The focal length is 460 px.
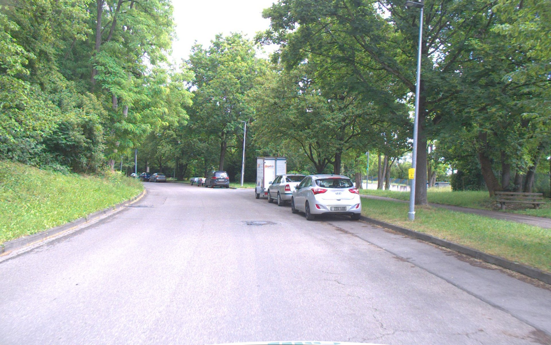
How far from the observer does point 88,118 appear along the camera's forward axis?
69.1 ft

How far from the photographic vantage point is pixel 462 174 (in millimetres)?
40318

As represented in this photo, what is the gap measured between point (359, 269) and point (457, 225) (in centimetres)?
566

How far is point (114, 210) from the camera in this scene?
16.9m

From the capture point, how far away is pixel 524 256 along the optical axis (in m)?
7.94

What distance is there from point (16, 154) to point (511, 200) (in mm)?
22381

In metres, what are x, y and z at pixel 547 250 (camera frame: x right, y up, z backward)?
(4.85, -1.40, -8.40)

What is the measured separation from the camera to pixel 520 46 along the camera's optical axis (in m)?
9.04

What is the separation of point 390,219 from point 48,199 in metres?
10.6

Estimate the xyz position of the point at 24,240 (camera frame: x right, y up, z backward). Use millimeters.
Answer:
(-5082, -1337, -9230)

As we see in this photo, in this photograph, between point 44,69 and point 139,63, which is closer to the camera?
point 44,69

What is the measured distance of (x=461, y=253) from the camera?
29.8 feet

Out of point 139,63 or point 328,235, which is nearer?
point 328,235

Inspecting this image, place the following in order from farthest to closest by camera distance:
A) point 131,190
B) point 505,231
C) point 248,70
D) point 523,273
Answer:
point 248,70 → point 131,190 → point 505,231 → point 523,273

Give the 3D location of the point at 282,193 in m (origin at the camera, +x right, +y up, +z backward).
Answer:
(0.10, -1.06, -21.54)

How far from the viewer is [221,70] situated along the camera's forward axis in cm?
4497

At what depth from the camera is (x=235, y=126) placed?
150ft

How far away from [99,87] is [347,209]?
1782cm

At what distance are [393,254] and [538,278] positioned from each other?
2.71m

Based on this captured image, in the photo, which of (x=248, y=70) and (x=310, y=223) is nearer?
(x=310, y=223)

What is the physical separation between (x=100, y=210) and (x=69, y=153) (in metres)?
8.72

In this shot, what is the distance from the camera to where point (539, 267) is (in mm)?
7159

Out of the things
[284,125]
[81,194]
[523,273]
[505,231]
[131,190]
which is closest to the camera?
[523,273]
